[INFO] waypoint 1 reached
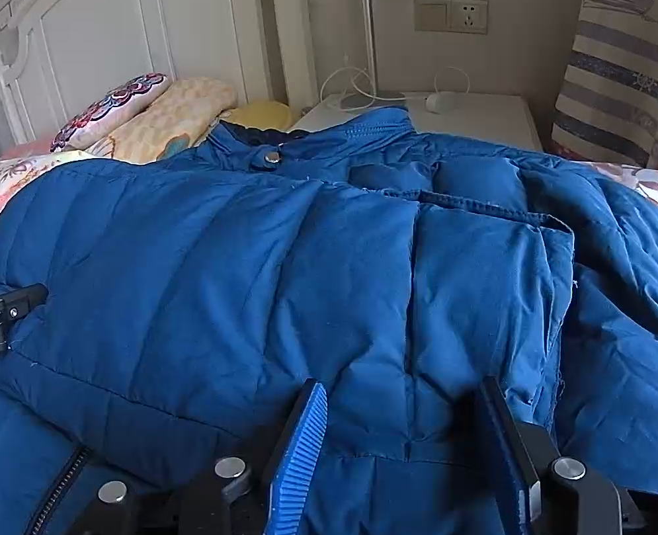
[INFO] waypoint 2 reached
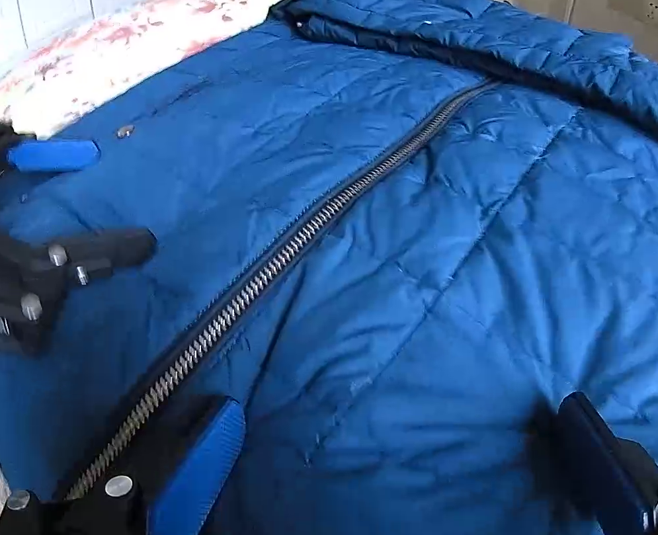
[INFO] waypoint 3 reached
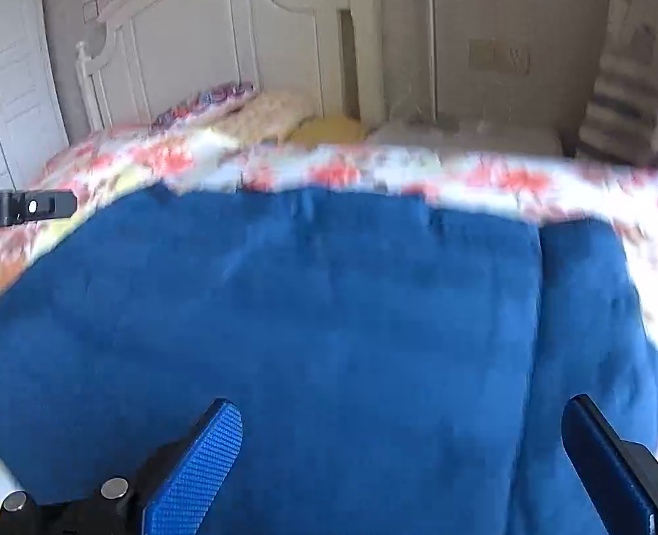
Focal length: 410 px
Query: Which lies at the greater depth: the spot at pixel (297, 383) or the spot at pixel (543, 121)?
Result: The spot at pixel (543, 121) is deeper.
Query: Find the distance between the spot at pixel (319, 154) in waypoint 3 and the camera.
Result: 55.4 cm or so.
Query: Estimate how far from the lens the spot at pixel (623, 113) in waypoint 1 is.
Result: Estimated at 50.1 cm.
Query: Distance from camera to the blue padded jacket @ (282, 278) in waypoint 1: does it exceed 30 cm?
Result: no
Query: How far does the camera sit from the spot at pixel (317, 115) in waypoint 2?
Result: Around 21.0 cm.
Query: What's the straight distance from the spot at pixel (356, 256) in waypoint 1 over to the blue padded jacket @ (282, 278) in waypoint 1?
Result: About 2.7 cm, straight-line.
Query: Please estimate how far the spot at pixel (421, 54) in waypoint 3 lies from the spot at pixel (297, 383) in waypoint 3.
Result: Roughly 114.7 cm in a straight line.
